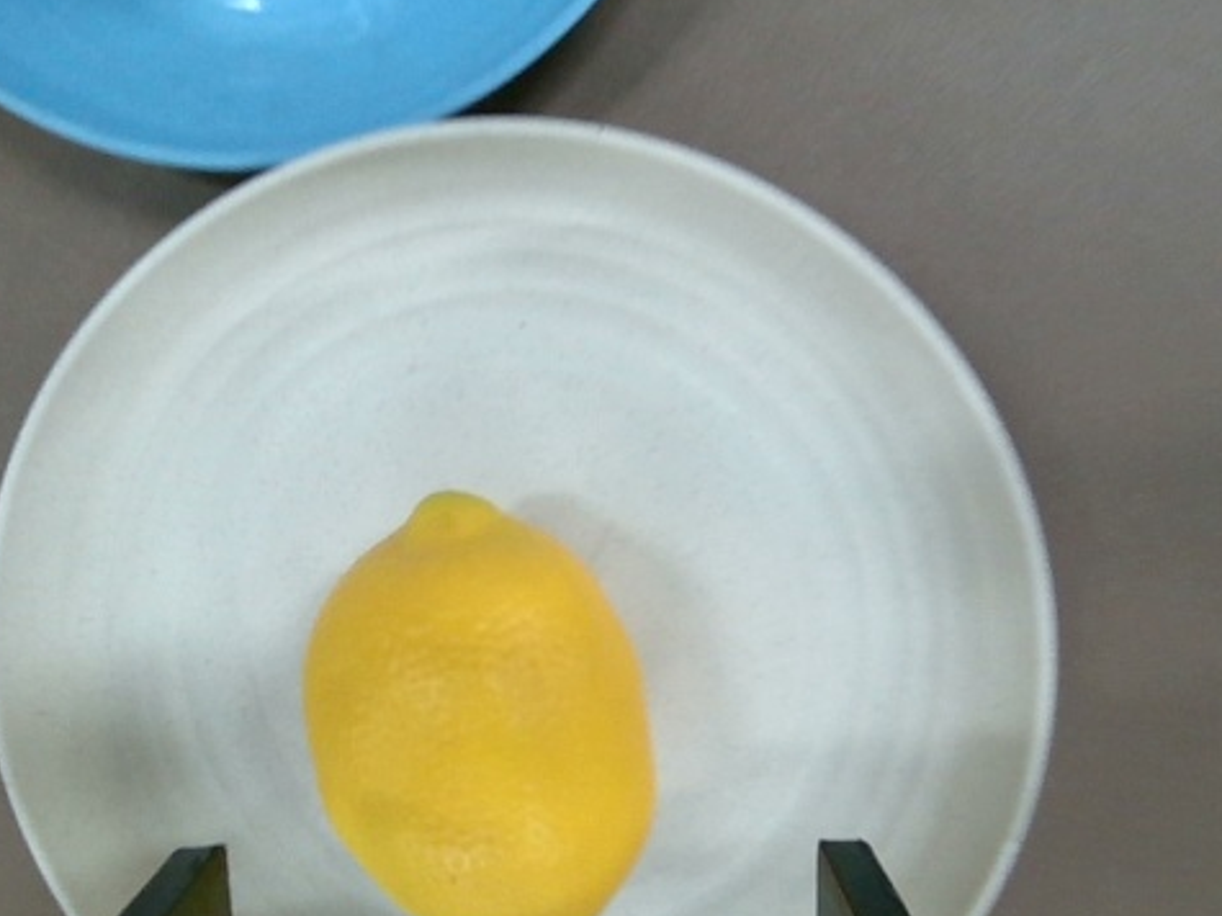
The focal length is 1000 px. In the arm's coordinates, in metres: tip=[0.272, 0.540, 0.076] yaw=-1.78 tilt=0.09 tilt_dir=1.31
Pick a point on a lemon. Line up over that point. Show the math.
Lemon: at (472, 675)
Where the gripper would land: (530, 844)
Error right in the image ≈ -0.009 m
Error up in the image ≈ 0.029 m
Image right, in the arm's axes = (cos(yaw), sin(yaw)) = (cos(-1.78), sin(-1.78)) = (-0.208, -0.978)
Image up, in the arm's axes = (-sin(yaw), cos(yaw)) = (0.978, -0.208)
Move = error right × image right + error up × image up = -0.009 × (-0.208, -0.978) + 0.029 × (0.978, -0.208) = (0.030, 0.003) m
Target = tip + move = (0.272, 0.540) + (0.030, 0.003) = (0.302, 0.543) m
Distance to move = √(0.030² + 0.003²) = 0.030 m
Lined up before moving (within 0.02 m)? 0.030 ≥ 0.02, so no
